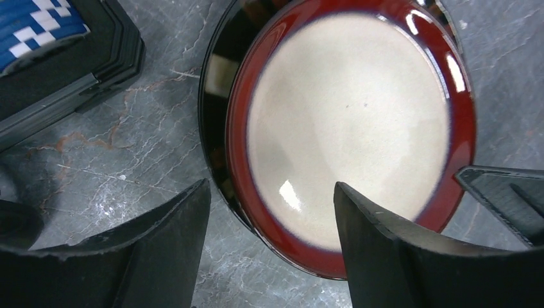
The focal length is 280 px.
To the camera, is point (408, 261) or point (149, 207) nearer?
point (408, 261)

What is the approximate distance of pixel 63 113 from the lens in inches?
5.23

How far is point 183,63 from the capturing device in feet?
0.60

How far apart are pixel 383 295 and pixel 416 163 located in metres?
0.17

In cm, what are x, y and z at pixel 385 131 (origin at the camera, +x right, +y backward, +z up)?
(8.7, -22.1, 1.9)

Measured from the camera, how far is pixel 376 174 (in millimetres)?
225

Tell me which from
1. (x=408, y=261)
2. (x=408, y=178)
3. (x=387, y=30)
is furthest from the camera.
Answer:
(x=408, y=178)

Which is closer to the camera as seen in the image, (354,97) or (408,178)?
(354,97)

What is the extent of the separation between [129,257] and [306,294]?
0.21 meters

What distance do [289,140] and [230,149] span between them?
52 millimetres

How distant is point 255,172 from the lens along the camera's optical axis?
18.5 cm

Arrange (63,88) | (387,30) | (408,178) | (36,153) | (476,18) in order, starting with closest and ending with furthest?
(63,88) < (36,153) < (387,30) < (408,178) < (476,18)

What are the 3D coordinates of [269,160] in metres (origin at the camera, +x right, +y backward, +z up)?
(-0.005, -0.192, -0.004)

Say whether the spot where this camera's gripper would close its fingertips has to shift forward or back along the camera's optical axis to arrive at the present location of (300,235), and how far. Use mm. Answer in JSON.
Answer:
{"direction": "forward", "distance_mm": 48}

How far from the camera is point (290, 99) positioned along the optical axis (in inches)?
7.54

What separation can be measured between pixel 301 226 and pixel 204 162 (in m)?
0.08

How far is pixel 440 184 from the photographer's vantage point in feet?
0.76

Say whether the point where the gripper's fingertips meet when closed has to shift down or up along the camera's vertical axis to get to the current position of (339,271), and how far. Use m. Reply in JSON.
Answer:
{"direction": "down", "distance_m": 0.064}

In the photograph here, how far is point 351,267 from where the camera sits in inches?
4.50

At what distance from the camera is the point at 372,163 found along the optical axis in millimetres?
222

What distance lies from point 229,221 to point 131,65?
4.97 inches

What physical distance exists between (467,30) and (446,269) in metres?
0.29

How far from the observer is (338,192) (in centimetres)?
13.6

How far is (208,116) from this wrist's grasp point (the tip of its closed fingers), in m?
0.06

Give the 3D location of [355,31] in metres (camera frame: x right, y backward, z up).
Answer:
(0.056, -0.196, 0.088)

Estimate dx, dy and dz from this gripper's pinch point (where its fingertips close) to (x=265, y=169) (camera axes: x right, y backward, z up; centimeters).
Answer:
(-0.6, -4.1, 0.8)
